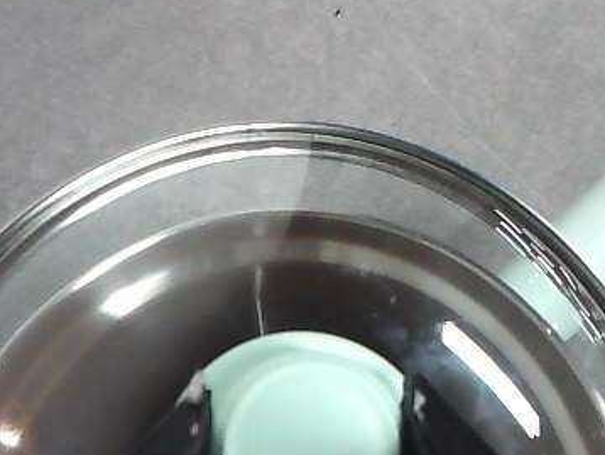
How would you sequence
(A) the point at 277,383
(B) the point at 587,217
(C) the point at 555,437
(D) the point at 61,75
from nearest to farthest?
(A) the point at 277,383, (C) the point at 555,437, (B) the point at 587,217, (D) the point at 61,75

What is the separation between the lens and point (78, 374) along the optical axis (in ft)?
0.54

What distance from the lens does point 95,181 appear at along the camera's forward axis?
0.18 metres

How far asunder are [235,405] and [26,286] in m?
0.08

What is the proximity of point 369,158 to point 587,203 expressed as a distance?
0.09 m

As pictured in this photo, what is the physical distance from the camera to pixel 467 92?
1.352ft

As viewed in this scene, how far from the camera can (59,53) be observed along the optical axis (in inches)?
17.40

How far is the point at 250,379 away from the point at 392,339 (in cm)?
6.6

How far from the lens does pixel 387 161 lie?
0.614 ft

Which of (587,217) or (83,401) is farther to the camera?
(587,217)

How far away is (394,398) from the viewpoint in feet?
0.38

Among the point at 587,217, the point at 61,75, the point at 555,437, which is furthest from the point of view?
the point at 61,75

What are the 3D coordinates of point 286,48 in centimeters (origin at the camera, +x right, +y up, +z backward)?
(-0.9, 10.2, -43.6)

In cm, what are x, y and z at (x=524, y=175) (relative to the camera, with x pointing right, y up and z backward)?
(11.1, 2.6, -38.3)

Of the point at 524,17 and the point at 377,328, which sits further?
the point at 524,17

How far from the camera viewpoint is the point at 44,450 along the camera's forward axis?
15.9 cm

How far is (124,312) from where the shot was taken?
0.17 metres

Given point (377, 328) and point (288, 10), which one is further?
point (288, 10)

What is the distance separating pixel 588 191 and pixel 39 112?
29.6cm

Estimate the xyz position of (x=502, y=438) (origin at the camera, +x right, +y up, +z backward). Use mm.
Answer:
(42, -45, -162)

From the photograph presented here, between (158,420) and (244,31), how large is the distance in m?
0.32

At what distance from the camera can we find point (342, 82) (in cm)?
42.1

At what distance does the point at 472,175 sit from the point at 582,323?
42 mm
